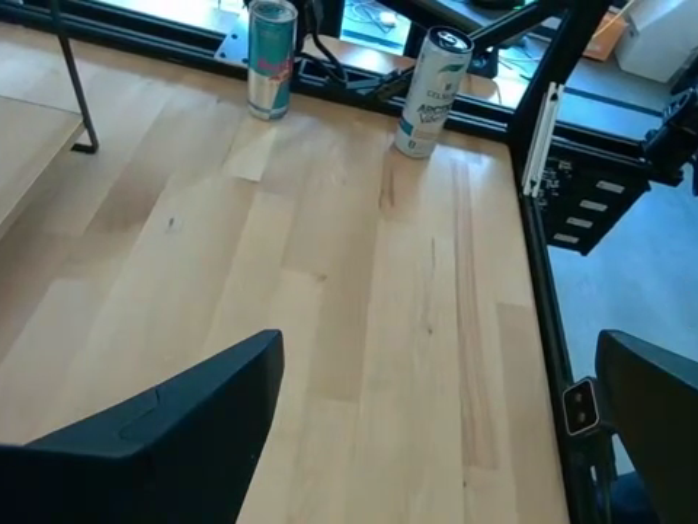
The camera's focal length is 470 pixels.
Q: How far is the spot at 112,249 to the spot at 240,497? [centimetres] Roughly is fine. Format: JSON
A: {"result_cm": 43}
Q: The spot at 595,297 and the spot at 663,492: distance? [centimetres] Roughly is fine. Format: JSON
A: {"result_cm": 179}
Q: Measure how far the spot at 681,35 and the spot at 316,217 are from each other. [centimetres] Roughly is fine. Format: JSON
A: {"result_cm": 334}
